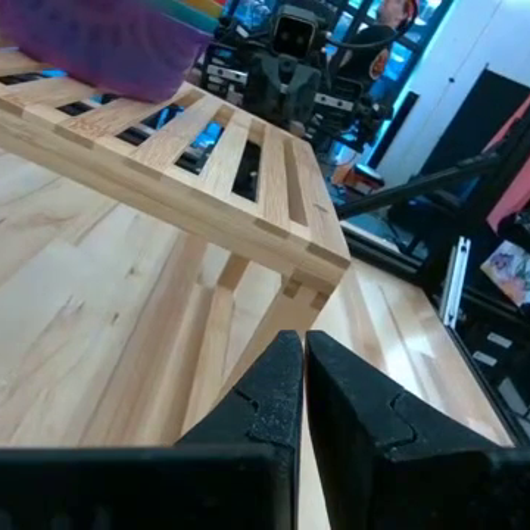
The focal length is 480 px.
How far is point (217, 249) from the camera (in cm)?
56.3
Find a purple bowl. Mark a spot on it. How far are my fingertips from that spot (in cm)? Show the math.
Where the fingertips would meet: at (303, 352), depth ≈ 11.0 cm
Purple bowl: at (102, 43), depth ≈ 22.6 cm
Ahead = object depth - fingertip depth = 22.6 - 11.0 = 11.6 cm
Right of the fingertips ≈ -8.5 cm
Down from the fingertips ≈ -12.7 cm
Distance = √(ahead² + right² + down²) = √(11.6² + (-8.5)² + (-12.7)²) = 19.2 cm
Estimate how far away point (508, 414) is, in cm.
55.2
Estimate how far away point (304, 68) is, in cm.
51.9
